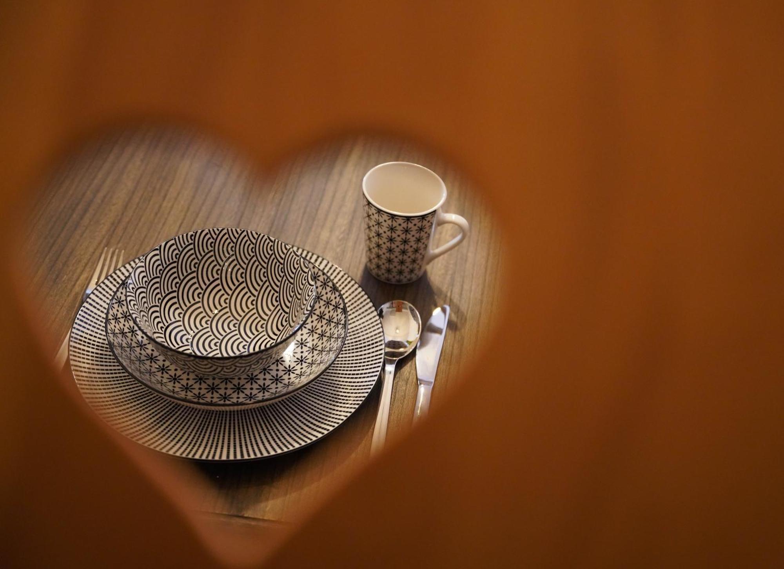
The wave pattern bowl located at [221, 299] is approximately 152 millimeters in width.
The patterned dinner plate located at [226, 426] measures 227 millimeters across.
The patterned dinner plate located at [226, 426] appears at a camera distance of 721 millimeters.
